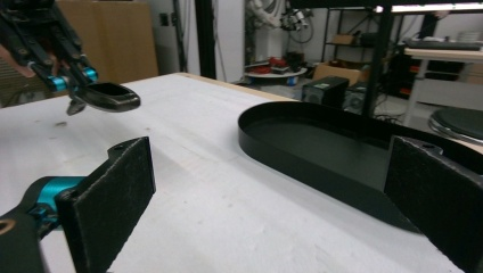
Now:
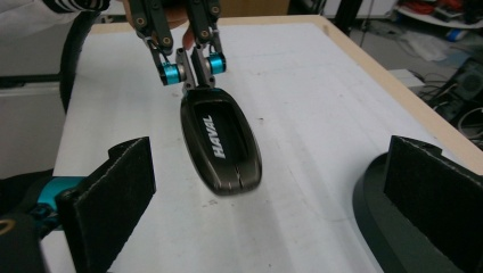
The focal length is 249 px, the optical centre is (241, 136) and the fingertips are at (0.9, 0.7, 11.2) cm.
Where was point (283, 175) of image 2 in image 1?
[178, 151]
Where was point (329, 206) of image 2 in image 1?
[223, 154]
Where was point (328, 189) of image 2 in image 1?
[219, 146]
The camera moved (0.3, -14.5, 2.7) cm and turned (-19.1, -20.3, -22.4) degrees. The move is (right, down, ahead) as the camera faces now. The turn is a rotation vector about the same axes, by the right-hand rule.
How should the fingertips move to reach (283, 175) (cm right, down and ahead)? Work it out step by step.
Match in image 1: (178, 151)
Lens distortion: small
Corrected for the turn = (178, 151) rotated by (19.1, 20.3, 22.4) degrees = (281, 60)
Disparity in y = 60 - 175 = -115 px
Pixels from centre = 60 - 136 = -76 px
Depth = (focal length * move down - pixels from centre * move ahead) / disparity = (249 * (-14.5) - (-76) * 2.7) / (-115) = (-3610.5 - (-205.2)) / (-115) = -3405.3 / (-115) = 29.6 cm
Right of the camera = (x - centre x) * depth / focal length = (283 - 241) * 29.6 / 249 = 5.0 cm
Down from the camera = (y - centre y) * depth / focal length = (175 - 136) * 29.6 / 249 = 4.6 cm
From the fingertips = (right, down, depth) - fingertips = (5.0, 4.6, 29.6) - (0.9, 0.7, 11.2) = (4.1, 3.9, 18.4) cm
Is that point where the fingertips would close? no
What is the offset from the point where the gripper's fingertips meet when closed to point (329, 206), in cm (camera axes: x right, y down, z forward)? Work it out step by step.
Match in image 1: (223, 154)
Lens distortion: small
Corrected for the turn = (223, 154) rotated by (19.1, 20.3, 22.4) degrees = (324, 79)
Disparity in y = 79 - 206 = -127 px
Pixels from centre = 79 - 136 = -57 px
Depth = (focal length * move down - pixels from centre * move ahead) / disparity = (249 * (-14.5) - (-57) * 2.7) / (-127) = (-3610.5 - (-153.9)) / (-127) = -3456.6 / (-127) = 27.2 cm
Right of the camera ≈ 9.7 cm
Down from the camera ≈ 7.8 cm
From the fingertips = (right, down, depth) - fingertips = (9.7, 7.8, 27.2) - (0.9, 0.7, 11.2) = (8.8, 7.1, 16.0) cm
Is that point where the fingertips would close? no
